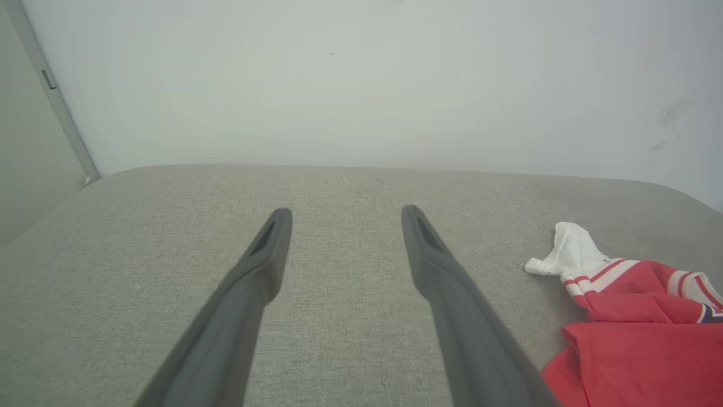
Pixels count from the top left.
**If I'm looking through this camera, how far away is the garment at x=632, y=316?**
20.9 cm

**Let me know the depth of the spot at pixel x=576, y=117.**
62.3 cm

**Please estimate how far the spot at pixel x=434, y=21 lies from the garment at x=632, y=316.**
51.8 cm

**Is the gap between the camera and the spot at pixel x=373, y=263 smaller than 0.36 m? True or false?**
True

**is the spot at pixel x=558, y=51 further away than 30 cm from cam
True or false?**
True

